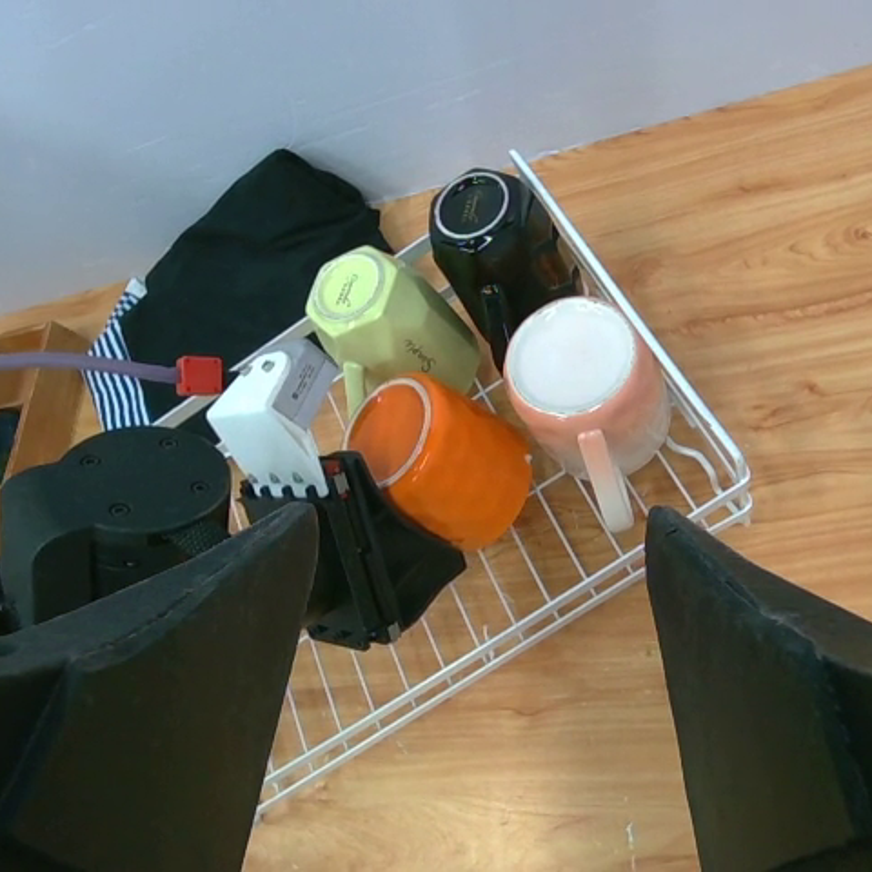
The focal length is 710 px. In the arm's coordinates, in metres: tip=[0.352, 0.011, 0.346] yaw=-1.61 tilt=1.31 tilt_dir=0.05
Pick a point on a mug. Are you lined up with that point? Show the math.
Mug: pixel (584, 380)
Where the gripper would land, going straight down: (668, 675)
Gap right in the image ≈ -0.015 m
Gap up in the image ≈ 0.138 m
Image right, in the arm's axes = (cos(yaw), sin(yaw)) = (cos(-1.61), sin(-1.61)) = (-0.039, -0.999)
Image up, in the arm's axes = (-sin(yaw), cos(yaw)) = (0.999, -0.039)
Move = gap right × image right + gap up × image up = -0.015 × (-0.039, -0.999) + 0.138 × (0.999, -0.039) = (0.138, 0.010) m
Goal = tip + move = (0.352, 0.011) + (0.138, 0.010) = (0.490, 0.021) m
Distance to move = √(0.138² + 0.010²) = 0.138 m
Lined up (within 0.02 m)? 0.138 ≥ 0.02, so no
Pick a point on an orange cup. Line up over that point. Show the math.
Orange cup: pixel (451, 464)
Where the gripper would land, going straight down: (668, 675)
Gap right in the image ≈ -0.089 m
Gap up in the image ≈ 0.098 m
Image right, in the arm's axes = (cos(yaw), sin(yaw)) = (cos(-1.61), sin(-1.61)) = (-0.039, -0.999)
Image up, in the arm's axes = (-sin(yaw), cos(yaw)) = (0.999, -0.039)
Move = gap right × image right + gap up × image up = -0.089 × (-0.039, -0.999) + 0.098 × (0.999, -0.039) = (0.101, 0.085) m
Goal = tip + move = (0.352, 0.011) + (0.101, 0.085) = (0.453, 0.096) m
Distance to move = √(0.101² + 0.085²) = 0.132 m
Lined up before moving (within 0.02 m)? 0.132 ≥ 0.02, so no
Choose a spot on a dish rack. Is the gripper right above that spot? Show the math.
Dish rack: pixel (556, 564)
Where the gripper would land, going straight down: (668, 675)
Gap right in the image ≈ -0.069 m
Gap up in the image ≈ 0.075 m
Image right, in the arm's axes = (cos(yaw), sin(yaw)) = (cos(-1.61), sin(-1.61)) = (-0.039, -0.999)
Image up, in the arm's axes = (-sin(yaw), cos(yaw)) = (0.999, -0.039)
Move = gap right × image right + gap up × image up = -0.069 × (-0.039, -0.999) + 0.075 × (0.999, -0.039) = (0.078, 0.066) m
Goal = tip + move = (0.352, 0.011) + (0.078, 0.066) = (0.430, 0.077) m
Distance to move = √(0.078² + 0.066²) = 0.102 m
Lined up (within 0.02 m)? 0.102 ≥ 0.02, so no
